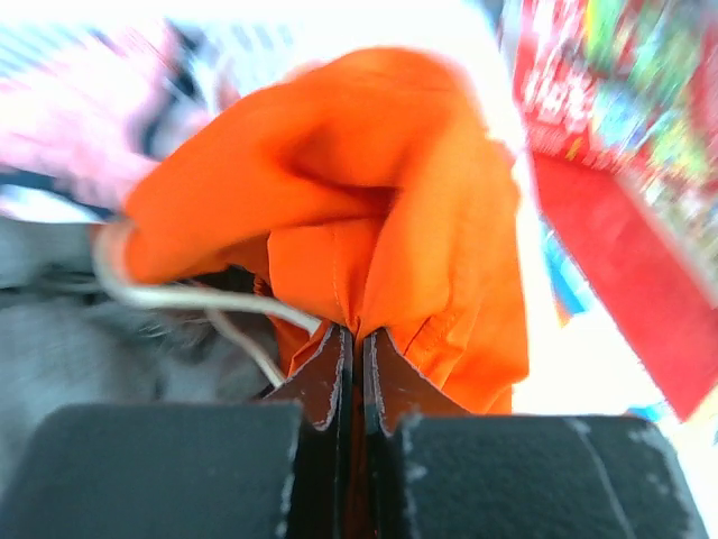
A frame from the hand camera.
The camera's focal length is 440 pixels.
[request] How far is the orange shorts seen at [381, 192] from me, looking through this camera in centimetres? Reply in plain English. Answer "missing" if you can't see it.
[reply] The orange shorts seen at [381, 192] appears at a camera distance of 13.4 cm.
